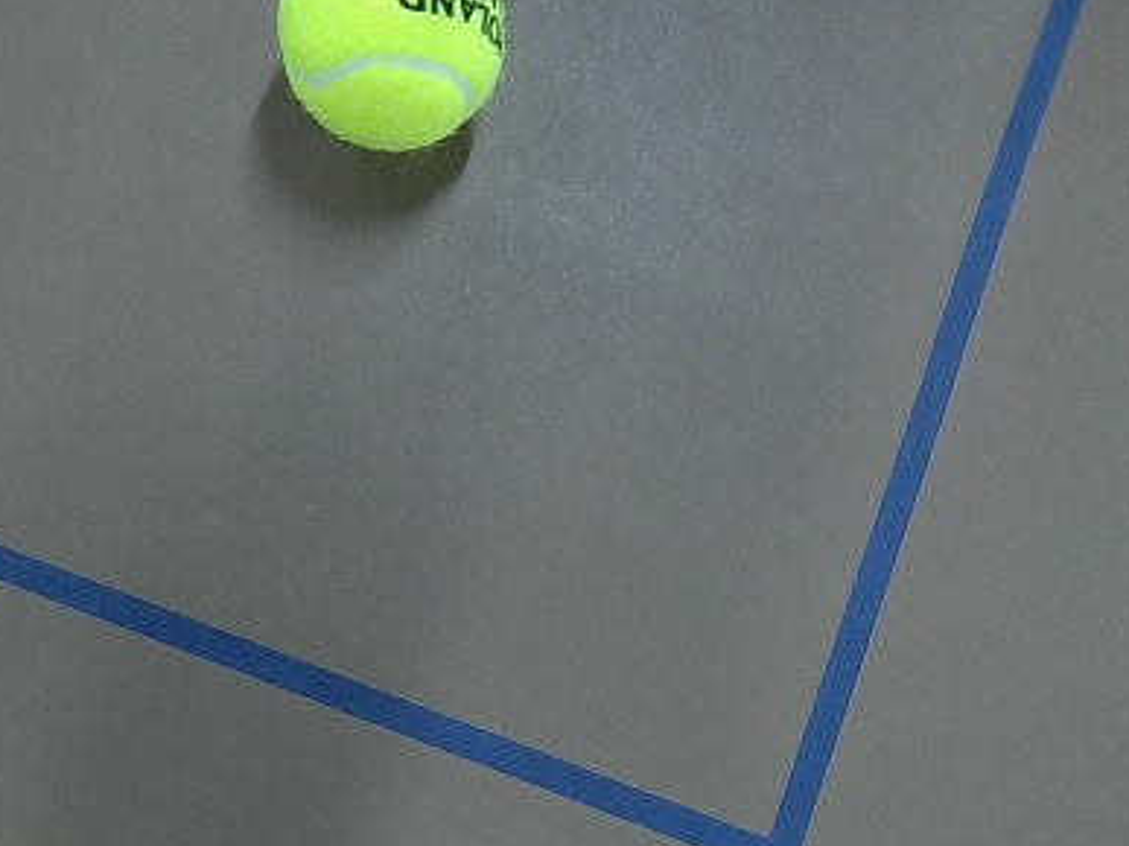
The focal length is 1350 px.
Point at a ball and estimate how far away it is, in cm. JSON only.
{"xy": [389, 13], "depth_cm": 37.3}
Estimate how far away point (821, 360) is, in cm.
42.6
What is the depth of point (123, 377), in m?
0.42
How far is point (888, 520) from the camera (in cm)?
41.9
